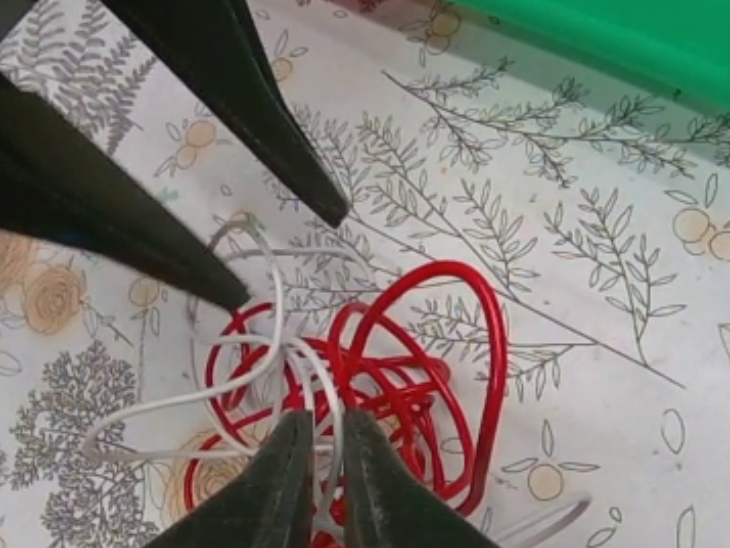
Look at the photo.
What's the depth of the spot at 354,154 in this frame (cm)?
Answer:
Approximately 26.3 cm.
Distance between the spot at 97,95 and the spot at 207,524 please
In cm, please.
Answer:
Approximately 27.1 cm.
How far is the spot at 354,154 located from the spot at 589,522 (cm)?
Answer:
Approximately 13.4 cm.
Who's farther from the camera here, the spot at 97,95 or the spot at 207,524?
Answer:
The spot at 97,95.
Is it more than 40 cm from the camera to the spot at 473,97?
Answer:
No.
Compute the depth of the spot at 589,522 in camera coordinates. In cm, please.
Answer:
Approximately 19.6 cm.
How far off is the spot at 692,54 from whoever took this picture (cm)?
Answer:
Approximately 19.3 cm.
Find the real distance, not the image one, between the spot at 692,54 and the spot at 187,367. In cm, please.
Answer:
Approximately 17.1 cm.
